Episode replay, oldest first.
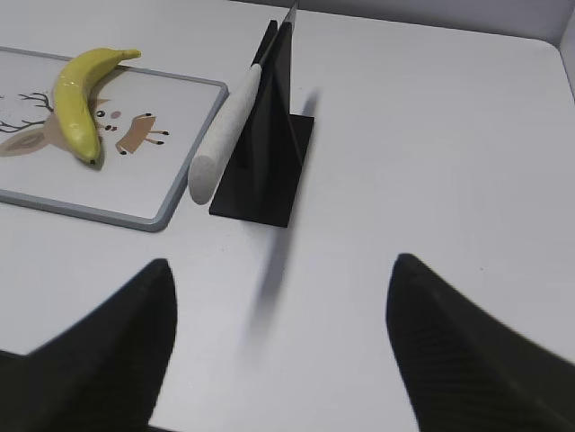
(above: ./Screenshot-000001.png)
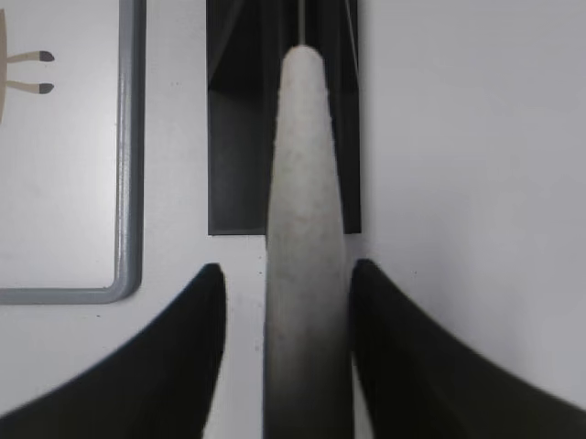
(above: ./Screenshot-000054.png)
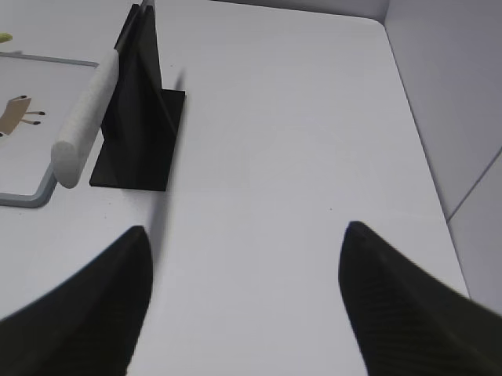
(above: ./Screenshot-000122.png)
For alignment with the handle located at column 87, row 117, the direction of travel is left.
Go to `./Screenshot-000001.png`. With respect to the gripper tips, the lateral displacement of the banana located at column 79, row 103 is 20.8 cm to the left.
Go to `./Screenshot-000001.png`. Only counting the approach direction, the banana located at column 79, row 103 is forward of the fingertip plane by 37.0 cm.
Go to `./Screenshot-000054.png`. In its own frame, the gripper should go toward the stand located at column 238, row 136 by 2.4 cm to the left and 0.9 cm up.
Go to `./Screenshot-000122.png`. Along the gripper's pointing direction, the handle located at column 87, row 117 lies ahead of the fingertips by 16.2 cm.
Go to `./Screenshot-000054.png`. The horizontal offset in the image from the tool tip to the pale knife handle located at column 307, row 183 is 0.3 cm to the right.
